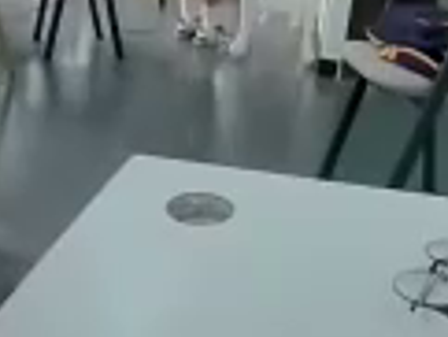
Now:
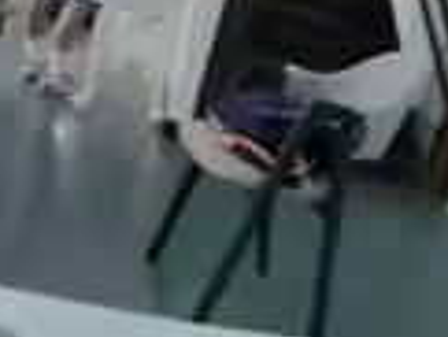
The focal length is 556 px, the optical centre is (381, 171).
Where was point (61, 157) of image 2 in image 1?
[223, 101]
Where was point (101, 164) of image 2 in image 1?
[263, 103]
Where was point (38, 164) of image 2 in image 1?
[203, 109]
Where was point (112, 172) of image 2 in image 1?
[274, 109]
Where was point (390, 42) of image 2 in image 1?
out of view
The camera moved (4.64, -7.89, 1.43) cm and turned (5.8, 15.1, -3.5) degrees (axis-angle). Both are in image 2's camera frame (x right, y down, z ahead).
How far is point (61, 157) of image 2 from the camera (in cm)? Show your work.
Match in image 1: (223, 101)
Lens distortion: too large to triangulate
Depth: about 199.8 cm
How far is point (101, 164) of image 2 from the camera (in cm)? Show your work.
Match in image 1: (263, 103)
Lens distortion: too large to triangulate
Depth: about 206.1 cm
